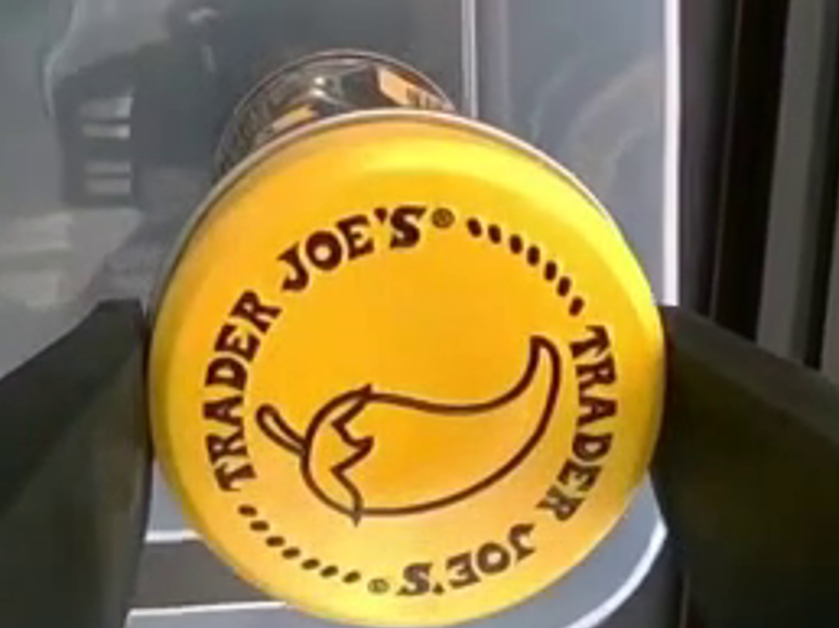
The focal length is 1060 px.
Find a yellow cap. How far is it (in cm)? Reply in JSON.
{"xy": [404, 346], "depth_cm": 9.5}
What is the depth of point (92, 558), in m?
0.087
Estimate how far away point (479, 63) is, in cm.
21.1
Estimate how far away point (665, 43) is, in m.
0.210
